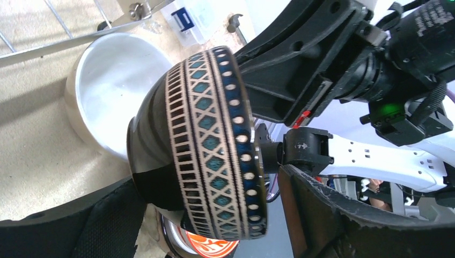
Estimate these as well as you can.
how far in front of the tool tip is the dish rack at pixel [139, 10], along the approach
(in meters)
Around 0.133 m

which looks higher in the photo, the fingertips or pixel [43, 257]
The fingertips

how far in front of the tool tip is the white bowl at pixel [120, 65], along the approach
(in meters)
Around 0.121 m

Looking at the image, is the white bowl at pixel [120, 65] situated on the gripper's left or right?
Left

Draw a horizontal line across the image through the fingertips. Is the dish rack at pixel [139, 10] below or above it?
Above

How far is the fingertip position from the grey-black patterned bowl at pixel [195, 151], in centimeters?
Around 6.3 cm

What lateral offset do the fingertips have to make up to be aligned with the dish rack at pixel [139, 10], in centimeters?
7.3 cm to the left

